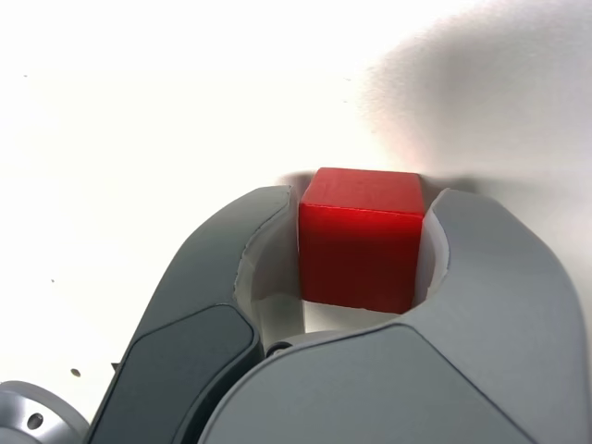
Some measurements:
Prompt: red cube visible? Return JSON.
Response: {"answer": true}

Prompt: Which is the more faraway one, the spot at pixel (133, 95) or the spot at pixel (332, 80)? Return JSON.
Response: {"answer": "spot at pixel (133, 95)"}

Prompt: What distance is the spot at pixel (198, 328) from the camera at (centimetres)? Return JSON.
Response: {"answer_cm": 7.2}

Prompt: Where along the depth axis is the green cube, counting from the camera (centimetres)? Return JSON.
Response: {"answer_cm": null}

